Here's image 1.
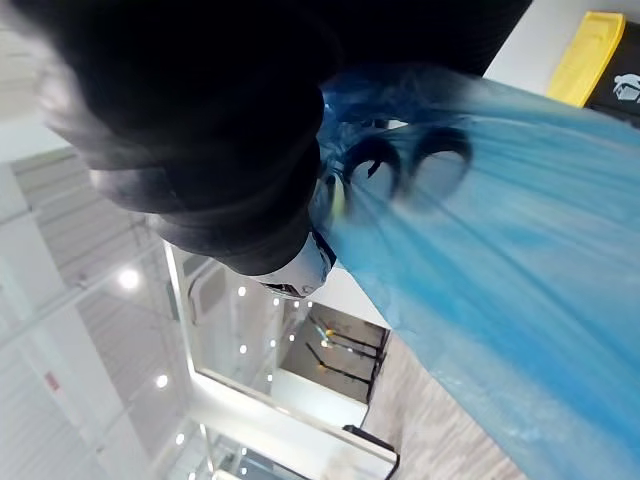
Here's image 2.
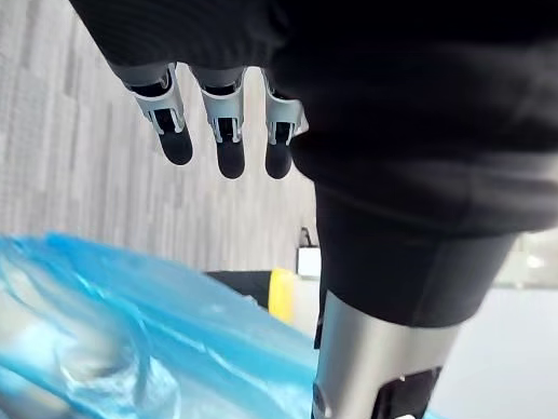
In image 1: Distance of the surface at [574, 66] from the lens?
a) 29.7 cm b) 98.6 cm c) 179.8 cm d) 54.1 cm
b
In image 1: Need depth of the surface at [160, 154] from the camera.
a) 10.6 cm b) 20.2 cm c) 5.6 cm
a
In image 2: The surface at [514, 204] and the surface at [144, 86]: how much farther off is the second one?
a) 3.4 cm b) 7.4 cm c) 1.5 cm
b
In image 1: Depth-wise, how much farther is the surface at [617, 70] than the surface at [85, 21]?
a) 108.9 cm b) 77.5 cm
b
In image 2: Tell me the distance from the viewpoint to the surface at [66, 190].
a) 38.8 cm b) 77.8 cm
b
